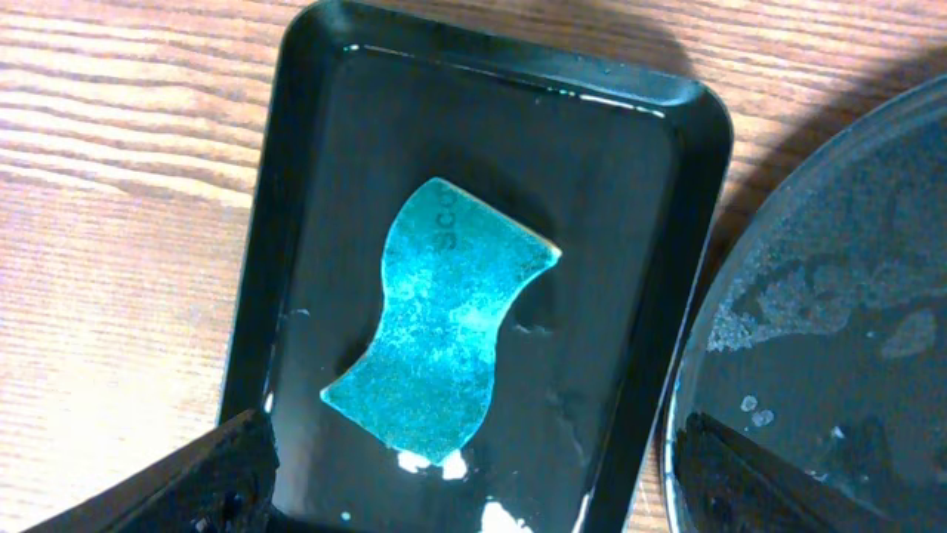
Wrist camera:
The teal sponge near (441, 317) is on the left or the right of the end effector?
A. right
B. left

B. left

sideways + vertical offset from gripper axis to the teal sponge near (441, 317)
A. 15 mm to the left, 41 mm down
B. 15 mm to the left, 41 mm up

A. 15 mm to the left, 41 mm down

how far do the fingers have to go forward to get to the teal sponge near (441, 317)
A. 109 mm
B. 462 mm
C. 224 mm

A. 109 mm

